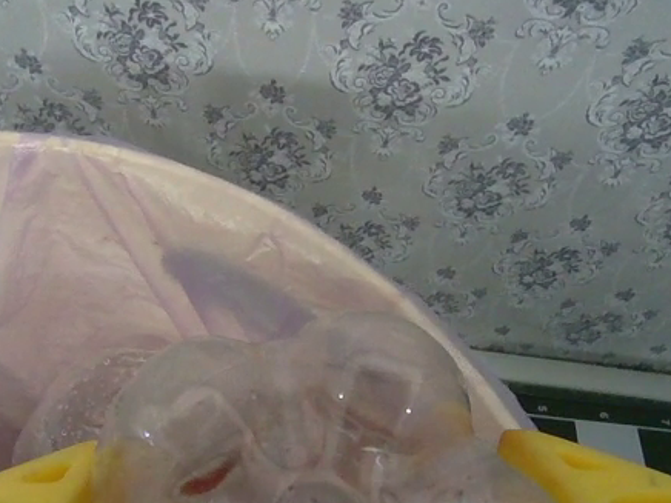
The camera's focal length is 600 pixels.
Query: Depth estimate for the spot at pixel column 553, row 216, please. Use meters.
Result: Around 0.335 meters.
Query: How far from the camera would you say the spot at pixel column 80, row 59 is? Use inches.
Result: Maybe 10.6 inches.
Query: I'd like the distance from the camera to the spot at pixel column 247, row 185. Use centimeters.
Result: About 33.3 centimeters.
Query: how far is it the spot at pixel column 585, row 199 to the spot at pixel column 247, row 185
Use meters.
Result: Approximately 0.181 meters.
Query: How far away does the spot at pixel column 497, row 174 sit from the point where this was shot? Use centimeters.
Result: 31.2 centimeters.
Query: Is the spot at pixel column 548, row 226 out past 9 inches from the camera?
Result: yes
